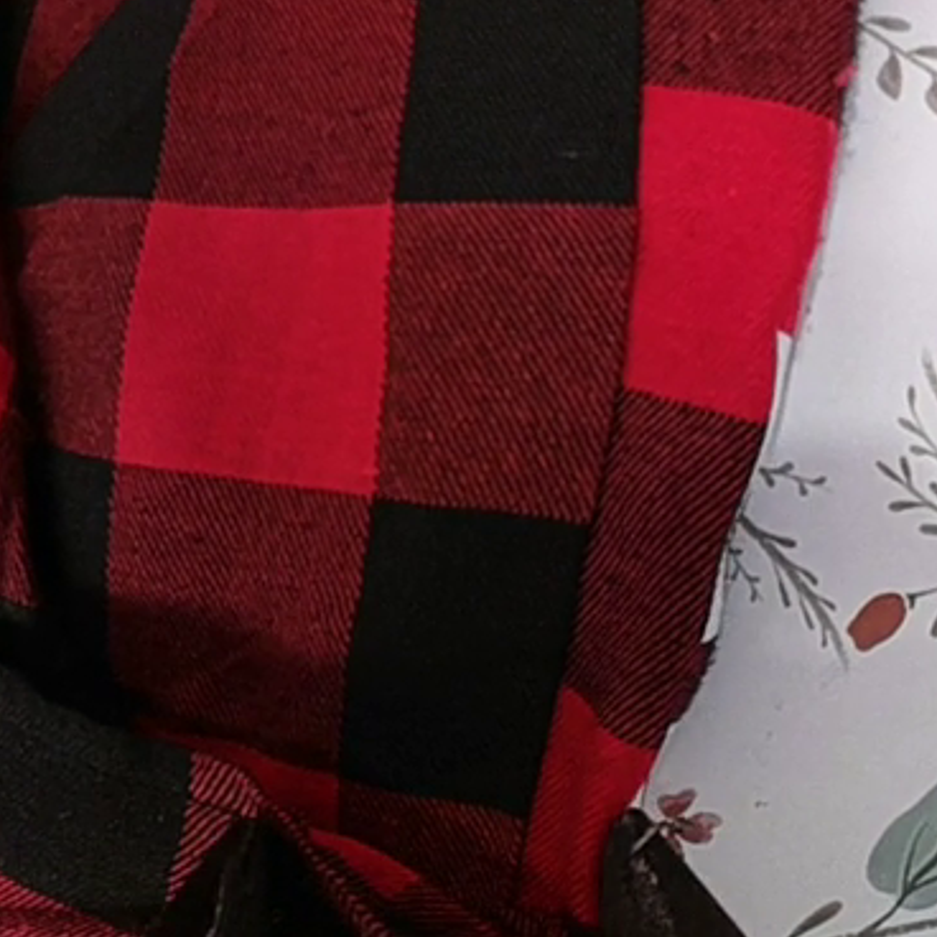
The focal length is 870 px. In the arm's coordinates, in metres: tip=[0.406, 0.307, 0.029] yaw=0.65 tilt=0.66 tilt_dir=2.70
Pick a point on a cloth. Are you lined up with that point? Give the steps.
Cloth: at (258, 423)
Spot straight below the gripper: (464, 824)
Gap right in the image ~ -0.026 m
Gap up in the image ~ 0.054 m
Image right, in the arm's axes = (cos(yaw), sin(yaw)) = (cos(0.65), sin(0.65)) = (0.796, 0.605)
Image up, in the arm's axes = (-sin(yaw), cos(yaw)) = (-0.605, 0.796)
Move = gap right * image right + gap up * image up = -0.026 * (0.796, 0.605) + 0.054 * (-0.605, 0.796) = (-0.053, 0.027) m
Goal = tip + move = (0.406, 0.307) + (-0.053, 0.027) = (0.353, 0.334) m
Distance to move = sqrt((-0.053)**2 + 0.027**2) = 0.059 m
Lined up (within 0.02 m)? 0.059 >= 0.02, so no
